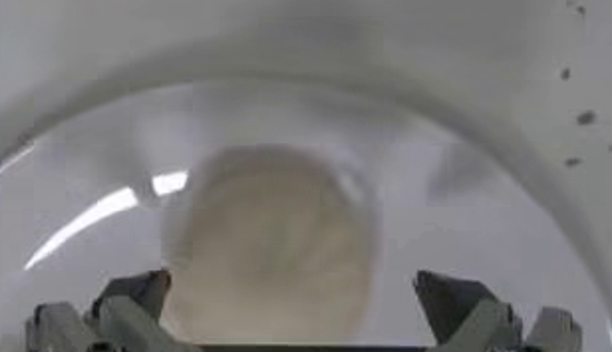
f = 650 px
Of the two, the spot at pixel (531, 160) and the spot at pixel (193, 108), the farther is the spot at pixel (531, 160).
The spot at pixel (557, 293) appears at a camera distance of 0.285m.
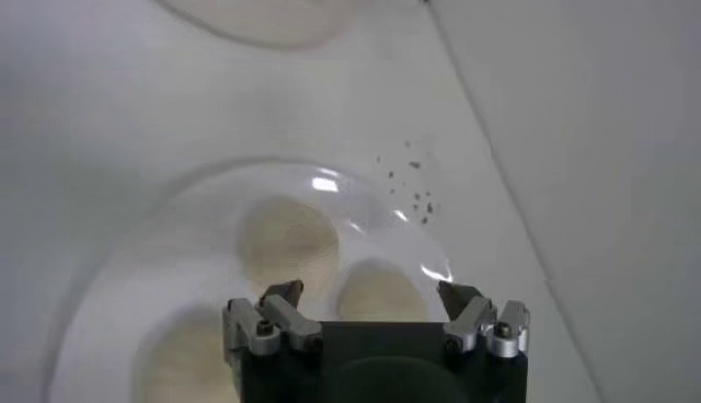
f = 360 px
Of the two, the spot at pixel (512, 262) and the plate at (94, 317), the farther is the spot at pixel (512, 262).
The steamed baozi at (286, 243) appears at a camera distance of 0.307m.
